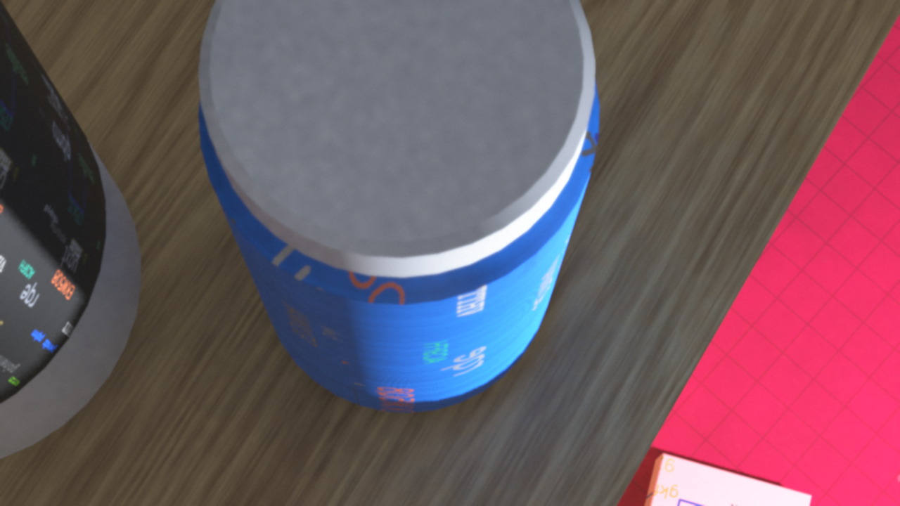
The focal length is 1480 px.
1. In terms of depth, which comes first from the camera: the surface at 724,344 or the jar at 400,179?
The jar at 400,179.
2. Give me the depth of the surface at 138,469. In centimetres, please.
33.6 centimeters.
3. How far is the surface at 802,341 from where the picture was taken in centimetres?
91.5 centimeters.
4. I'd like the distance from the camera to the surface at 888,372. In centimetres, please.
91.1 centimeters.
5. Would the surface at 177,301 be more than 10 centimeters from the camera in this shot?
Yes.
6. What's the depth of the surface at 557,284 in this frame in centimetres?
34.9 centimeters.
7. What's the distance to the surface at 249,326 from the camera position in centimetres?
34.5 centimeters.
